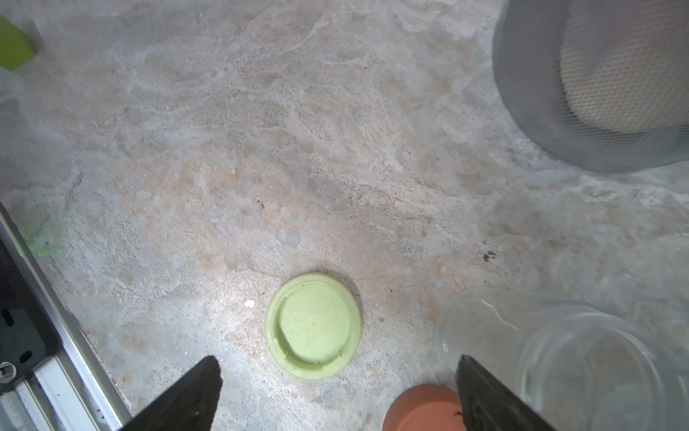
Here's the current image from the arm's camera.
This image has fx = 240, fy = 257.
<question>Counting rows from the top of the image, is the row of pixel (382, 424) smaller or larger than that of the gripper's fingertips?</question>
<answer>Larger</answer>
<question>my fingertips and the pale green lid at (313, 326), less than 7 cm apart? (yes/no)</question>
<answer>No</answer>
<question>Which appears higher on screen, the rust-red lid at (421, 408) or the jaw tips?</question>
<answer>The jaw tips</answer>
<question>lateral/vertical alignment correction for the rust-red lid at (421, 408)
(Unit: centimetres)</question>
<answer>right 6.9 / down 11.9</answer>
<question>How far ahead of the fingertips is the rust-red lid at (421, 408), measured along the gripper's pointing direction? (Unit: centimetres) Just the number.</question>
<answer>5.1</answer>
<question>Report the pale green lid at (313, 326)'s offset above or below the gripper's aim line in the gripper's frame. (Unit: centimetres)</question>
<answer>down 7.1</answer>
